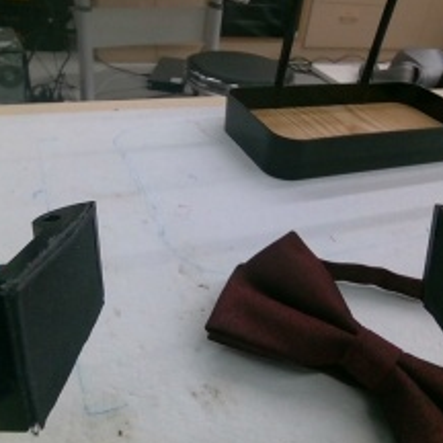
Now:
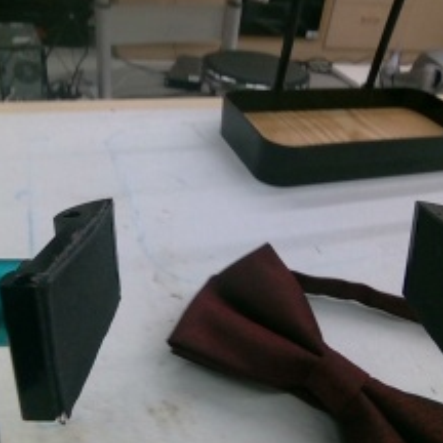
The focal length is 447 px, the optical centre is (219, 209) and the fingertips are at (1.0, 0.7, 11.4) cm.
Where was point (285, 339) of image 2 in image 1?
[320, 320]
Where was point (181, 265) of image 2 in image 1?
[204, 257]
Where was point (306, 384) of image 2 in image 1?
[342, 362]
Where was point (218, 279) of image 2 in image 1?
[247, 267]
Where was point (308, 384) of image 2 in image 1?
[344, 362]
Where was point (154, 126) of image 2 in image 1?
[159, 124]
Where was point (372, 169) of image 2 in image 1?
[374, 161]
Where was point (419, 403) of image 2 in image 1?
out of view
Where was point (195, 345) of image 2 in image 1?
[233, 330]
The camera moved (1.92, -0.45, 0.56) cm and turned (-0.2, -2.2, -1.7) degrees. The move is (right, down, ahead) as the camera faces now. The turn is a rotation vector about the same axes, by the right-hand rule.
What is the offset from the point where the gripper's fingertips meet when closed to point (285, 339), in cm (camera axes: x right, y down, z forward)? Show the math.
Same point in image 1: (320, 320)
Lens distortion: small
With the camera's turn undone = (320, 320) rotated by (0.2, 2.2, 1.7) degrees = (335, 323)
Disparity in x = 335 - 285 = 50 px
Pixels from centre = 335 - 219 = 116 px
Depth = (focal length * move right - pixels from centre * move ahead) / disparity = (447 * 1.92 - 116 * 0.56) / 50 = (858.24 - 64.96) / 50 = 793.28 / 50 = 15.9 cm
Right of the camera = (x - centre x) * depth / focal length = (285 - 219) * 15.9 / 447 = 2.3 cm
Down from the camera = (y - centre y) * depth / focal length = (339 - 209) * 15.9 / 447 = 4.6 cm
From the fingertips = (right, down, depth) - fingertips = (2.3, 4.6, 15.9) - (1.0, 0.7, 11.4) = (1.3, 3.9, 4.5) cm
Would closing now pinch that exact spot? no
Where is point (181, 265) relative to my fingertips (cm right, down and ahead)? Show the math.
Same point in image 1: (204, 257)
Lens distortion: small
With the camera's turn undone = (204, 257) rotated by (0.2, 2.2, 1.7) degrees = (220, 255)
Disparity in x = 220 - 181 = 39 px
Pixels from centre = 220 - 219 = 1 px
Depth = (focal length * move right - pixels from centre * move ahead) / disparity = (447 * 1.92 - 1 * 0.56) / 39 = (858.24 - 0.56) / 39 = 857.68 / 39 = 22.0 cm
Right of the camera = (x - centre x) * depth / focal length = (181 - 219) * 22.0 / 447 = -1.9 cm
Down from the camera = (y - centre y) * depth / focal length = (265 - 209) * 22.0 / 447 = 2.8 cm
From the fingertips = (right, down, depth) - fingertips = (-1.9, 2.8, 22.0) - (1.0, 0.7, 11.4) = (-2.9, 2.1, 10.6) cm
Would closing now pinch that exact spot? no
